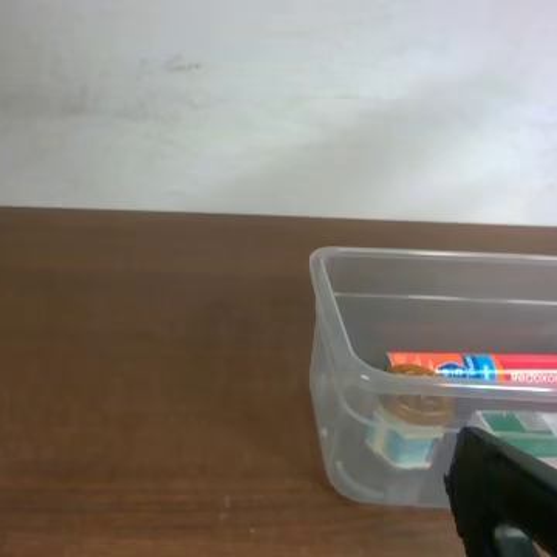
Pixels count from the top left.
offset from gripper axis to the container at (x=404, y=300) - 13 centimeters to the right, then 9 centimeters down
